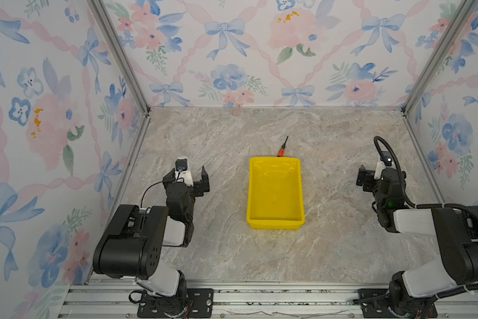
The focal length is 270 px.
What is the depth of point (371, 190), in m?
0.881
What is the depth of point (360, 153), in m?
1.079
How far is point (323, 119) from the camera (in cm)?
118.9
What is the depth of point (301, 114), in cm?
121.3
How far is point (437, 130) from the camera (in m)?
1.058
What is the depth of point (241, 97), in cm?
121.8
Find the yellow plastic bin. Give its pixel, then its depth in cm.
(275, 198), 95.5 cm
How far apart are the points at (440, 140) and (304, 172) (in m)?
0.536
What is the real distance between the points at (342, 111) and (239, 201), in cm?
61.3
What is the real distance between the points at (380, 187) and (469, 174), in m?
0.378
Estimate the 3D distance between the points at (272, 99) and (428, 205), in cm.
76.2
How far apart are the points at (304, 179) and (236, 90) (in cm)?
48.1
